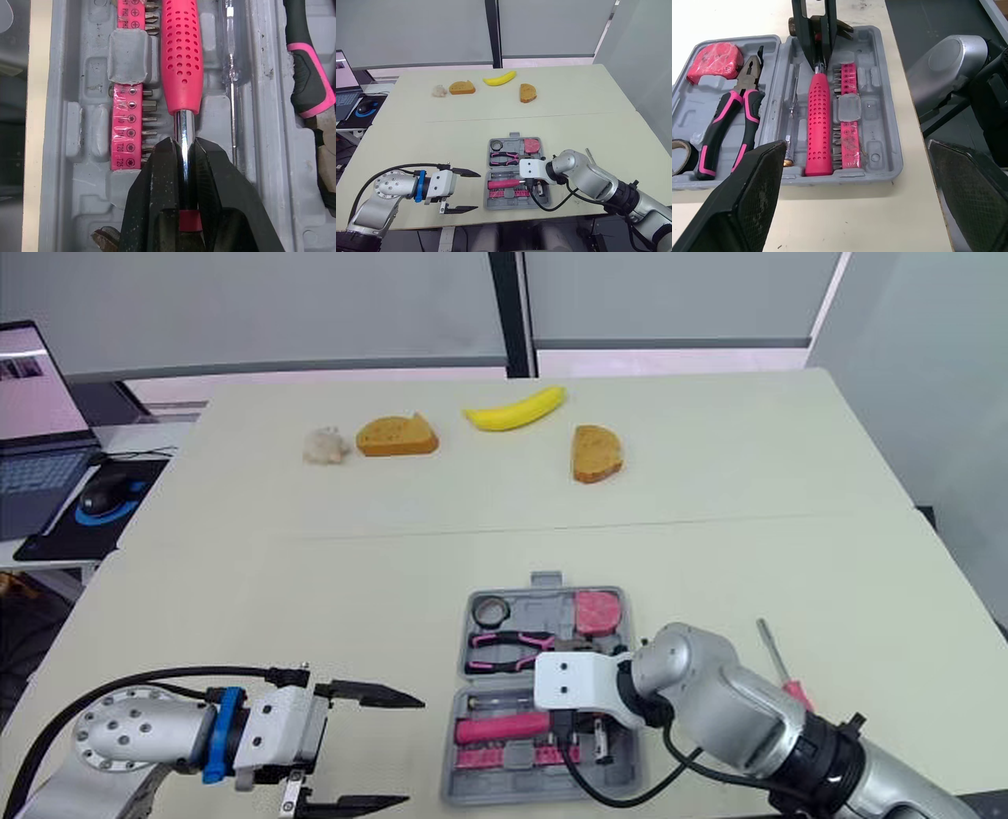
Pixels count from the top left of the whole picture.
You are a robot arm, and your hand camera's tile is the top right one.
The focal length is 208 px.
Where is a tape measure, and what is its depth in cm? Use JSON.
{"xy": [717, 55], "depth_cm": 26.1}
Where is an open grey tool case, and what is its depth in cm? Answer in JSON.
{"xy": [876, 111], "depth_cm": 21.1}
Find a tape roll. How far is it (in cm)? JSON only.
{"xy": [682, 152], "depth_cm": 20.6}
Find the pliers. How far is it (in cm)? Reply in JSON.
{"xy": [729, 120], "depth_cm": 21.8}
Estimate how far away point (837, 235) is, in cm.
16.4
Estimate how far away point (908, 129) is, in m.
0.206
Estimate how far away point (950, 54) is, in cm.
31.8
